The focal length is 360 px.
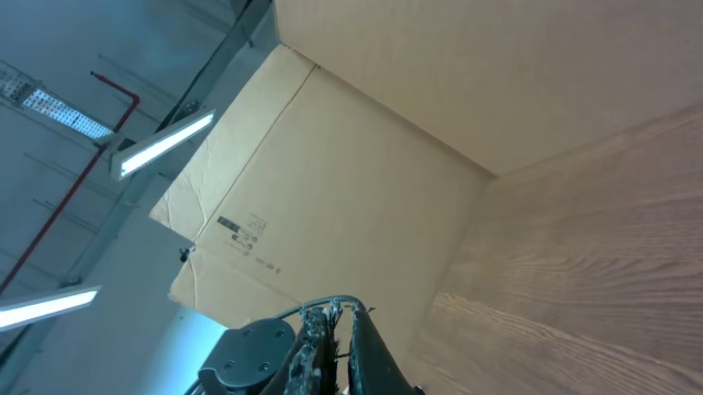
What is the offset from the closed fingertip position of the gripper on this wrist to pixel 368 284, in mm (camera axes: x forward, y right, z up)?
(951, 58, -227)

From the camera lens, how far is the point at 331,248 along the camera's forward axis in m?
1.05

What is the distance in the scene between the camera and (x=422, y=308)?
3.442 ft

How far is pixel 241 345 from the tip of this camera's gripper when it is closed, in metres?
0.18

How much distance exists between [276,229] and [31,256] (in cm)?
316.0

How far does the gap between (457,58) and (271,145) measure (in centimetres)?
60.7

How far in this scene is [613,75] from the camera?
0.55 m

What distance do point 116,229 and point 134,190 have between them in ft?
1.43

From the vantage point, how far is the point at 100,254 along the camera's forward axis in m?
3.44

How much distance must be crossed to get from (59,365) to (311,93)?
12.474ft

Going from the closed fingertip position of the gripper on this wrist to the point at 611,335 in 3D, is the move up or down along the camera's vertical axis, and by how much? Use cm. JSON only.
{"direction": "down", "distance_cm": 14.6}

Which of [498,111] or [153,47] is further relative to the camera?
[153,47]

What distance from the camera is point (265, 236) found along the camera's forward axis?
3.410 feet

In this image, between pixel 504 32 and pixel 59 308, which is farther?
pixel 59 308

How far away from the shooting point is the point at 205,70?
379.1cm

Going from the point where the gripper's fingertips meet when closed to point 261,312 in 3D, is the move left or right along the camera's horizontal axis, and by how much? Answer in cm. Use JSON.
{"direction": "left", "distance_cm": 24.3}

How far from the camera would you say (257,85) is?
1.14 meters

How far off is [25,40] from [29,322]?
7.156ft

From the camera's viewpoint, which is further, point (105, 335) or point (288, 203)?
point (105, 335)

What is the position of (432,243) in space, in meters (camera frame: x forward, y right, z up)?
(1.090, 0.255, -0.146)

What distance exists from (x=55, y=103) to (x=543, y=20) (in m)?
3.43

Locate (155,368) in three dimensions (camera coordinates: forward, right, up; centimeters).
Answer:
(333.0, -182.2, -162.9)

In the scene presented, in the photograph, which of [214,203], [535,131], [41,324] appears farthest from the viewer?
[41,324]

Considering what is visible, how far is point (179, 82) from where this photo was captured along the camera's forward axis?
3776 millimetres

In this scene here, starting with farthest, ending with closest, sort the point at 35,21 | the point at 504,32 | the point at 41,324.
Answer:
the point at 41,324
the point at 35,21
the point at 504,32

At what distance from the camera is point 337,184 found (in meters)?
1.09

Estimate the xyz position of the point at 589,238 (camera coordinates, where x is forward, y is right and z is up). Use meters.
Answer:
(0.580, 0.395, -0.071)
